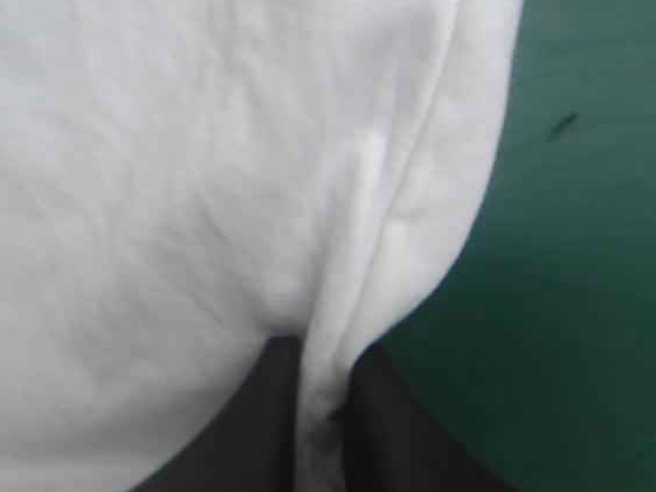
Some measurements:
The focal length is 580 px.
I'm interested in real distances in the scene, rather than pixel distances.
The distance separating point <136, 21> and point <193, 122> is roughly 1.8 cm.
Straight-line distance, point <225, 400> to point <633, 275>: 8.2 cm.
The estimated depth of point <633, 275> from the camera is 10.8 cm.
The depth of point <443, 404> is 11.9 cm.
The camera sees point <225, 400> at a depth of 12.0 cm.
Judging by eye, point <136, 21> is 9.4 cm from the camera.
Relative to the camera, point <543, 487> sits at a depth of 12.6 cm.
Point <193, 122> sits 10.0 cm from the camera.
